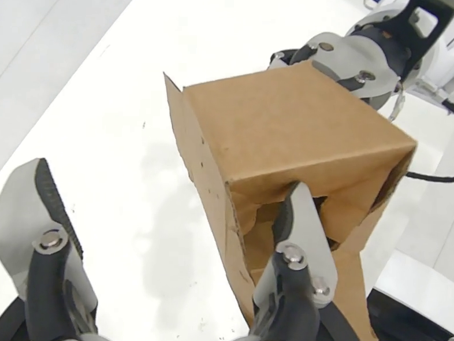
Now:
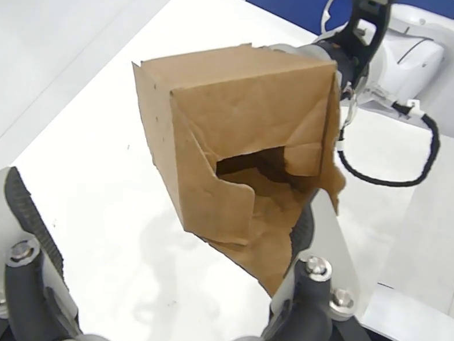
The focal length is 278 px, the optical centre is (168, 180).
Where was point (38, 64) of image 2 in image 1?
[26, 0]
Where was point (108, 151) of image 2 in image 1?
[122, 127]
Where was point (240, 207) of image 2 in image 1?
hidden
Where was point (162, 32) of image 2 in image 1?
out of view
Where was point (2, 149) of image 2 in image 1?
out of view
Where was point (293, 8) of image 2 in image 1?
out of view
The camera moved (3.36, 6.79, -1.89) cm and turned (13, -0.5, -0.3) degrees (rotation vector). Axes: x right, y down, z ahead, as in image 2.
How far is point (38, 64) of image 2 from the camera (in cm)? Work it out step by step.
In image 1: (26, 0)
Lens distortion: too large to triangulate
Depth ≈ 144.3 cm
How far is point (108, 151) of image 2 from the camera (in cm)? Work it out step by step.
In image 1: (122, 127)
Lens distortion: small
Without the rotation = (122, 127) rotated by (-13, 0.5, 0.3) degrees = (125, 191)
Disparity in y = 191 − 151 = 40 px
Pixels from centre = 191 − 180 = 11 px
Depth = (focal length × move down − pixels from centre × move ahead) ÷ disparity = (278 × 6.79 − 11 × (-1.89)) ÷ 40 = (1887.62 − (-20.79)) ÷ 40 = 1908.41 ÷ 40 = 47.7 cm
